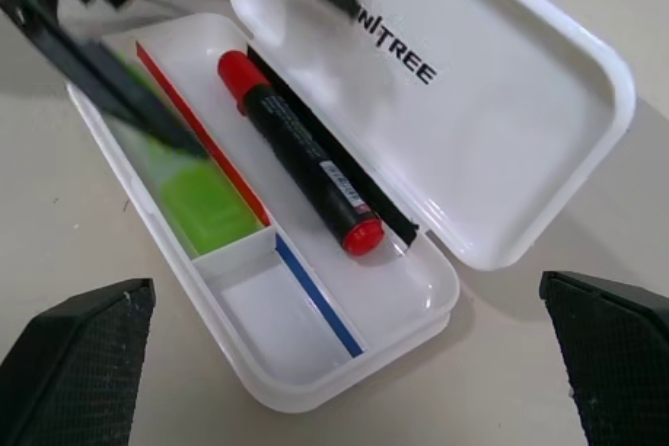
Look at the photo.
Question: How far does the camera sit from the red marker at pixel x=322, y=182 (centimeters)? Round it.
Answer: It's about 23 cm away.

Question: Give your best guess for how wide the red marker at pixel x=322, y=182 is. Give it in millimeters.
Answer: It measures about 16 mm.

